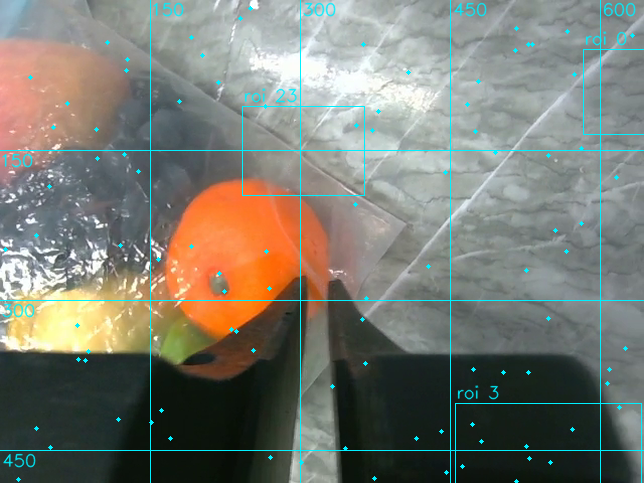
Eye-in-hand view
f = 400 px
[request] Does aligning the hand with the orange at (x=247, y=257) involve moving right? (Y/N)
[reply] N.
